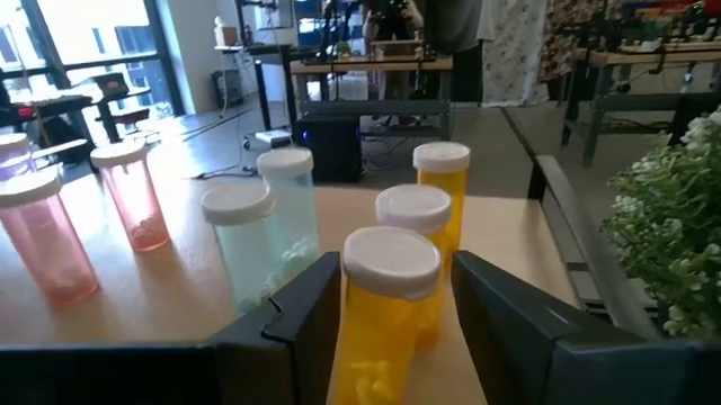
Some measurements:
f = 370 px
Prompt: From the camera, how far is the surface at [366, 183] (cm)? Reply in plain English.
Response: Around 275 cm.

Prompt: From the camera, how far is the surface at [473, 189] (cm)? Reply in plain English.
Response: Around 272 cm.

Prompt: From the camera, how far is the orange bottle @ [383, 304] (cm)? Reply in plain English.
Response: Around 9 cm.

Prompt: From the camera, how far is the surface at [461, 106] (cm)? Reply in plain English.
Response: Around 508 cm.

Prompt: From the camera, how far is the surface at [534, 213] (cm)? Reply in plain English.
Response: Around 25 cm.

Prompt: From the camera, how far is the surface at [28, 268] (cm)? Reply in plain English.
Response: Around 18 cm.

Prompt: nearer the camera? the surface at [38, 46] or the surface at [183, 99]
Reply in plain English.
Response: The closer one is the surface at [38, 46].

